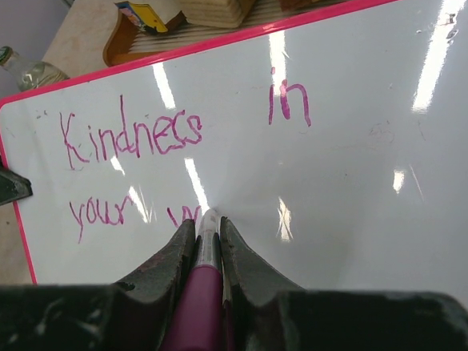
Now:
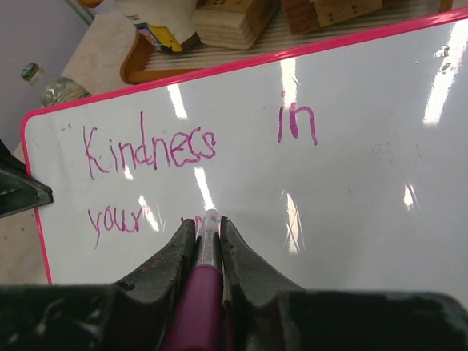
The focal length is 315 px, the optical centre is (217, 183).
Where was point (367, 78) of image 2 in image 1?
[366, 51]
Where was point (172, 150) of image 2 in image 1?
[155, 136]
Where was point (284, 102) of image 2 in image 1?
[274, 80]
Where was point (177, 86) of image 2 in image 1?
[159, 66]
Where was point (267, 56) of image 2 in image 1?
[254, 30]
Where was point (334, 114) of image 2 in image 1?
[329, 91]
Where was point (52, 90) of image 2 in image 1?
[29, 76]
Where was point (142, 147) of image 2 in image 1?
[124, 133]
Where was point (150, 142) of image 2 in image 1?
[131, 128]
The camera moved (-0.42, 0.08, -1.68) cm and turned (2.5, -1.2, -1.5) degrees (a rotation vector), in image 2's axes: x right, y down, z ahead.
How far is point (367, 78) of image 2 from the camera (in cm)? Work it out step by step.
In image 1: (366, 51)
Lens distortion: small
With the camera's turn undone = (366, 51) rotated by (-2.5, 1.2, 1.5) degrees = (375, 70)
Disparity in x = 375 - 367 = 8 px, too small to triangulate
Depth ~ 17.8 cm
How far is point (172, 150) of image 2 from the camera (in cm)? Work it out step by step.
In image 1: (155, 136)
Lens distortion: small
With the camera's turn undone = (155, 136) rotated by (-2.5, 1.2, 1.5) degrees = (163, 149)
Disparity in x = 163 - 172 = -9 px, too small to triangulate
Depth ~ 24.8 cm
